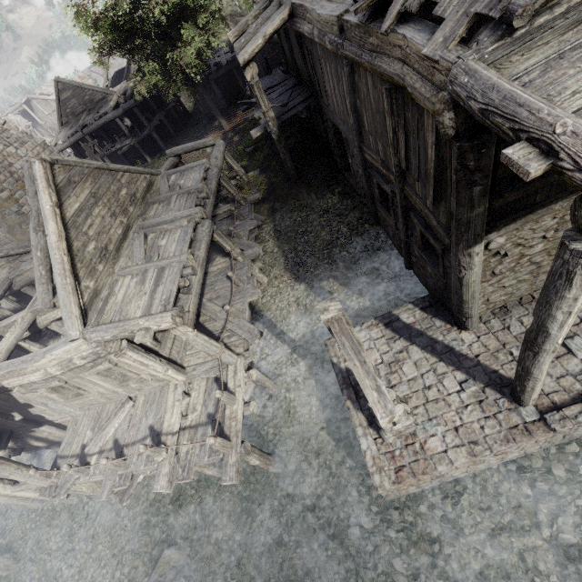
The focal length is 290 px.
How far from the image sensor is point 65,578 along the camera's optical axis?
10.1m

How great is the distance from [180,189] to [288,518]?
11677 mm

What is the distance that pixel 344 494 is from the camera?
25.5 feet

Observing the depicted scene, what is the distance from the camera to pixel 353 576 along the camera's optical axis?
22.4 ft

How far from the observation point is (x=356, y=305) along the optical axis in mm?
10578

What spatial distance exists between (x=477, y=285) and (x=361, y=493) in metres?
6.00

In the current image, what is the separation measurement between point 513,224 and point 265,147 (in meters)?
14.8

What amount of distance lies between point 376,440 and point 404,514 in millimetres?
2006

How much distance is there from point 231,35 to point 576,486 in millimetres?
19203

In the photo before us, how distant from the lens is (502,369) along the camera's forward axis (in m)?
6.60

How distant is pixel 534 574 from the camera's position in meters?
5.64

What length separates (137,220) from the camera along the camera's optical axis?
10.5 metres

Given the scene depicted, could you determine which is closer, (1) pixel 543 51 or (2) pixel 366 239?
(1) pixel 543 51

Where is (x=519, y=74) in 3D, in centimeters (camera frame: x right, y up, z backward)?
(270, 256, -343)

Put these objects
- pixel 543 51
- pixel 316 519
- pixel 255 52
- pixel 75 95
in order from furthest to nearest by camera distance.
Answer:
pixel 75 95
pixel 255 52
pixel 316 519
pixel 543 51

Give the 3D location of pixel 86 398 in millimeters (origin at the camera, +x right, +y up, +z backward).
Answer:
(-7005, -3697, -9984)

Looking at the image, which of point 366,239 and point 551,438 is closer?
point 551,438

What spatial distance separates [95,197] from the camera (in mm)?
9430

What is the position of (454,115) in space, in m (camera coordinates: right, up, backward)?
(2.19, 2.36, -3.91)

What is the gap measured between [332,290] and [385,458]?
6.09 metres

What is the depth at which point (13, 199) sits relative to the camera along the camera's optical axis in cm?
1988

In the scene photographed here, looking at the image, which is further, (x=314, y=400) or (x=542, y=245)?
(x=314, y=400)

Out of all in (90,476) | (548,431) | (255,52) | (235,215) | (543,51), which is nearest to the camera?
(543,51)
